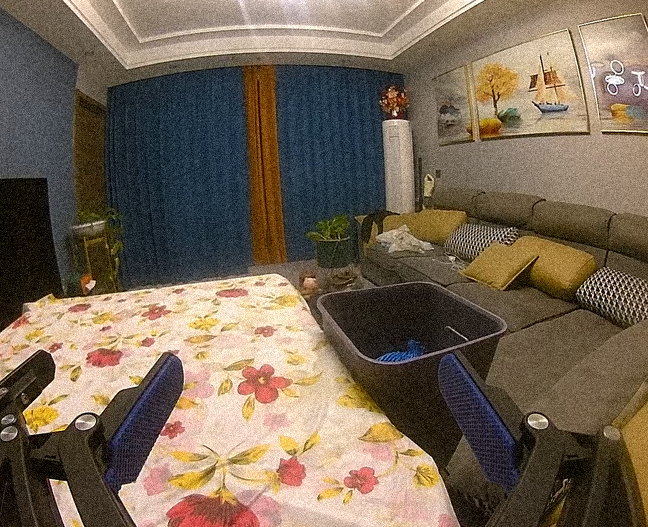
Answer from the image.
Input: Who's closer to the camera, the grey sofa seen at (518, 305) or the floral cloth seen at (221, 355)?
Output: the floral cloth
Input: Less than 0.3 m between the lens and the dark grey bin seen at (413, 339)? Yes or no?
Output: no
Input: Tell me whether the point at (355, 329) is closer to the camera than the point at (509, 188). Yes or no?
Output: yes
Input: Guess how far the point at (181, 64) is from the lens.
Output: 2.60 m
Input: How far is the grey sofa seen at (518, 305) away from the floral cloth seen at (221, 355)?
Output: 1.50 m
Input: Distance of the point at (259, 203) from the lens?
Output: 3.37 m
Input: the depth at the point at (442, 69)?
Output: 2.79 m
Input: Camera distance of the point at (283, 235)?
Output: 3.53 m
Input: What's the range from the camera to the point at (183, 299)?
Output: 0.55 m
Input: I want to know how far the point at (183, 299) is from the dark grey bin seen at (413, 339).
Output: 0.44 m
